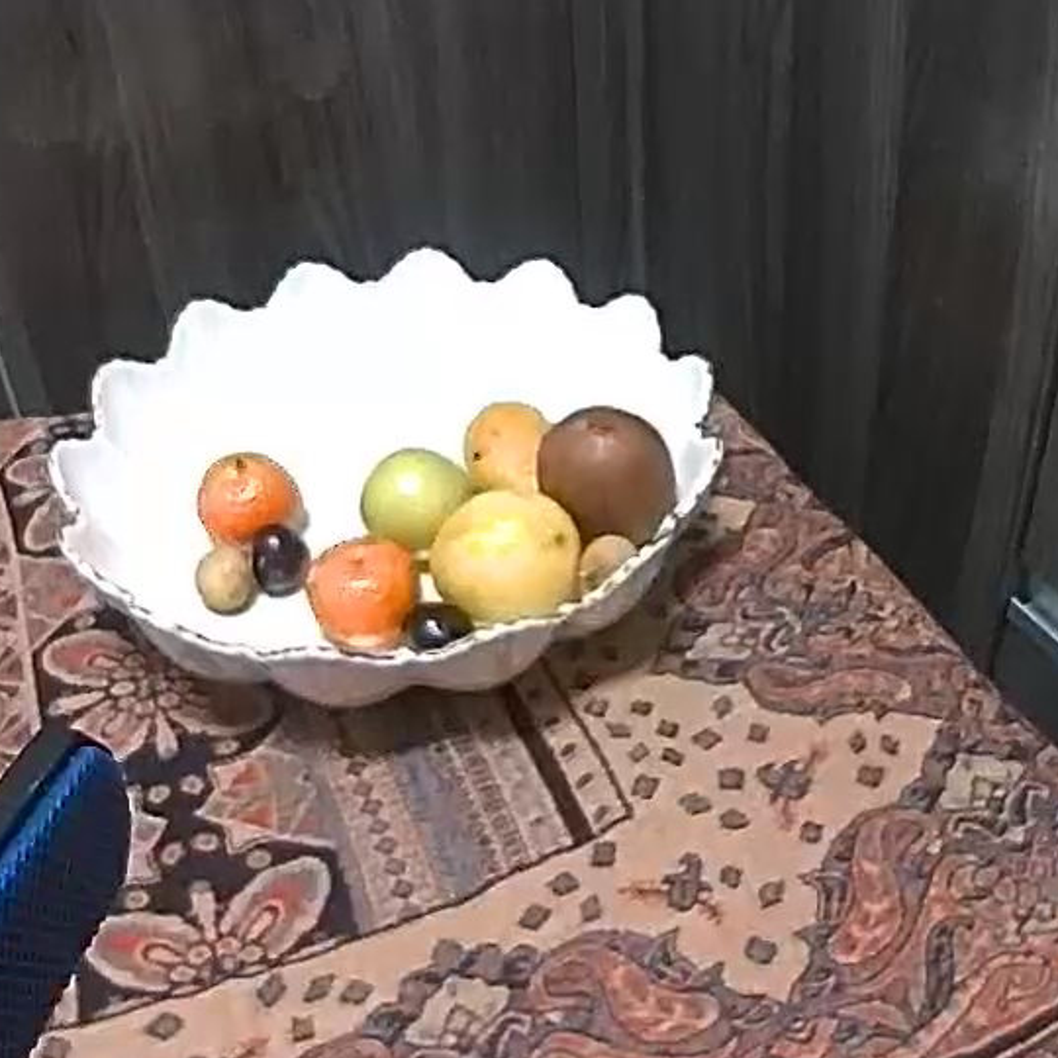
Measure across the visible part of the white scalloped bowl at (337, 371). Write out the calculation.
Real size ~ 27.4 cm
Opposite edges: (65, 515), (713, 441)
Apparent size = sqrt((713 - 65)**2 + (515 - 441)**2) = 652 px
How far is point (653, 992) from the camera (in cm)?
34.5
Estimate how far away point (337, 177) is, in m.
0.73
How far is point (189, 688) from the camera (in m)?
0.46
